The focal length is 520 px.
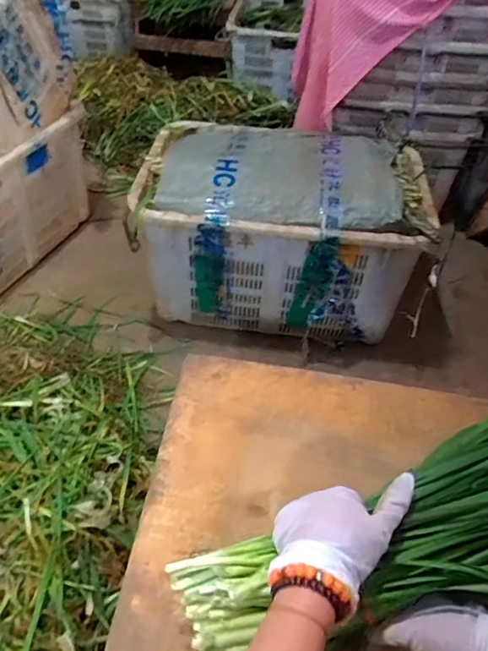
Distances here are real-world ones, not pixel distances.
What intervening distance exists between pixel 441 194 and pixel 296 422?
4.145ft

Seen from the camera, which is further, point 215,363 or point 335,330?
point 335,330

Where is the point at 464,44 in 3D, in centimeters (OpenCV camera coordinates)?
(54.5, -69.3, 128.2)

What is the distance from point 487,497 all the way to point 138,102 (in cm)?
170.1

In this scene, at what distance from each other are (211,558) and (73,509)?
47.2 cm

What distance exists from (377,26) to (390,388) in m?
1.009

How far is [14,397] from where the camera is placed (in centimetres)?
107.0

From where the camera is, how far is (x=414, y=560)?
17.31 inches

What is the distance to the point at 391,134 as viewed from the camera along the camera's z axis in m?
1.345

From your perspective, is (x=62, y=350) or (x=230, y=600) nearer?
(x=230, y=600)

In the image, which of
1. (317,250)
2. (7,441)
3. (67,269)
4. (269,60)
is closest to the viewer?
(7,441)

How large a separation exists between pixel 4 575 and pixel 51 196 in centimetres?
97.8

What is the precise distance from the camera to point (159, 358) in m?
1.272

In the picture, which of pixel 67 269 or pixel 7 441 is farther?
pixel 67 269

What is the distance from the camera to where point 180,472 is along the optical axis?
58.9 centimetres

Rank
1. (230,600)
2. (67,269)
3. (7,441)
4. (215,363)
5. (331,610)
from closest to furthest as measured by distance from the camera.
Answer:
(331,610) < (230,600) < (215,363) < (7,441) < (67,269)

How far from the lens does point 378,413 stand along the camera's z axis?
657mm

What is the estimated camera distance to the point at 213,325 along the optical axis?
1335 mm

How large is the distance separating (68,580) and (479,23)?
149.4cm

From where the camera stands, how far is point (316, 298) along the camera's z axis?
1.188 meters

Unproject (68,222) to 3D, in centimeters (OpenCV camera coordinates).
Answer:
(-50.7, -29.7, 150.2)

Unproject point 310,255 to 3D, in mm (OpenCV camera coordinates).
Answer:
(140, -147, 1094)

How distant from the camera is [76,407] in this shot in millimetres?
1096
